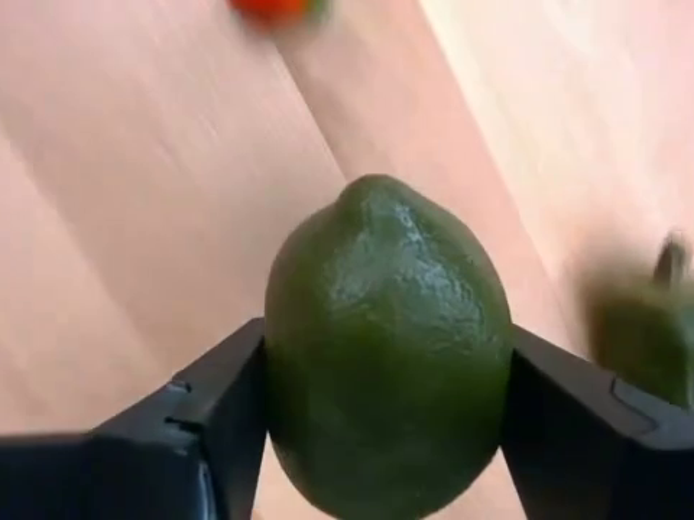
What's the depth to the surface at <213, 338> in metres?
about 0.173 meters
When you look at this picture and think about how far things are from the camera, which would you say is nearer, the surface at <269, 83> or the surface at <534, 473>?
the surface at <534, 473>
Depth ordering question: the surface at <117, 317> in front of the surface at <284, 428> relative to the camera?
no
Tell me how far into the scene the surface at <169, 283> sits, measured from the camera. (in metres)
about 0.168 meters
Tell me the distance from the camera to the surface at <84, 38>. (in metres)
about 0.151 meters
For the log: distance between the surface at <84, 38> and the surface at <534, 473> in metres?
about 0.176 meters
